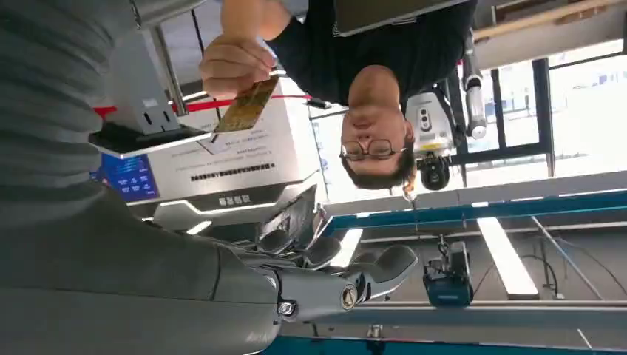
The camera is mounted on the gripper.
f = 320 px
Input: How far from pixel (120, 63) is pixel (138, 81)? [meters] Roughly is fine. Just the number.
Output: 0.1
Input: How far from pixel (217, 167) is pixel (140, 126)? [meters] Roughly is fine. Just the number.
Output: 4.7
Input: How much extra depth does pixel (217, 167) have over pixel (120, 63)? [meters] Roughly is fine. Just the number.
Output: 4.6
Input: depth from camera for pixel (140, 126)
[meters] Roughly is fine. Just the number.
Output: 1.3
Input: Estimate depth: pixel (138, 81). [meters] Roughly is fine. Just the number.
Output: 1.3
